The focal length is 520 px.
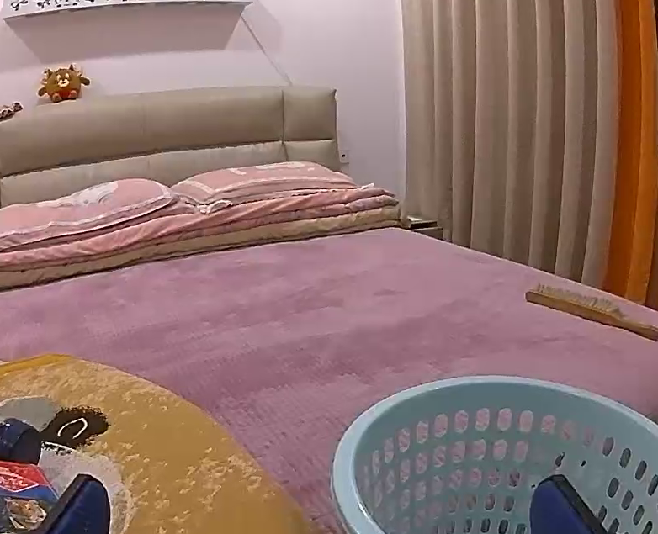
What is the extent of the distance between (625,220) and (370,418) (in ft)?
5.618

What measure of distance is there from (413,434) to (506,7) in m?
2.166

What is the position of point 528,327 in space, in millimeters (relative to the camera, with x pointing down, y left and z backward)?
(115, -409, -1002)

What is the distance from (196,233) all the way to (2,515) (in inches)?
61.65

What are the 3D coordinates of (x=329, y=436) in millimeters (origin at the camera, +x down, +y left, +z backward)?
(219, -1, -646)

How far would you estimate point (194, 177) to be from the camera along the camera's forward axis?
197.4 centimetres

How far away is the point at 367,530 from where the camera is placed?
10.13 inches

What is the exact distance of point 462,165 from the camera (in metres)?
2.425

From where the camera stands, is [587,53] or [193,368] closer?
[193,368]

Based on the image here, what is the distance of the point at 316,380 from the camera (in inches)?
31.57

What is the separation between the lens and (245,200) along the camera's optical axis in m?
1.830

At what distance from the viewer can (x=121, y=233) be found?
63.26 inches

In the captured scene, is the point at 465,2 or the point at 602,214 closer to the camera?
the point at 602,214

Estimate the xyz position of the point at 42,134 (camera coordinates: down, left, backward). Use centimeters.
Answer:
(-59.7, 118.7, -189.6)

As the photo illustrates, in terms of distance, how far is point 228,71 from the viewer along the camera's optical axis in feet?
7.942

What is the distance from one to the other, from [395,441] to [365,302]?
0.785 meters

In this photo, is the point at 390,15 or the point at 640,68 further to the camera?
the point at 390,15

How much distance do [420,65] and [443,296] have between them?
1.817 m

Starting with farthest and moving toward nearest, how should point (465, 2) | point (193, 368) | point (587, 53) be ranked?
point (465, 2) > point (587, 53) > point (193, 368)

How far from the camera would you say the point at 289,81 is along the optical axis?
2572 mm

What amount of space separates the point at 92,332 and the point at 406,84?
2.270 meters

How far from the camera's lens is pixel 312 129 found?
2.512 meters

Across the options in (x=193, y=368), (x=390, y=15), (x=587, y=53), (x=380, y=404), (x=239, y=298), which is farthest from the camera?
(x=390, y=15)
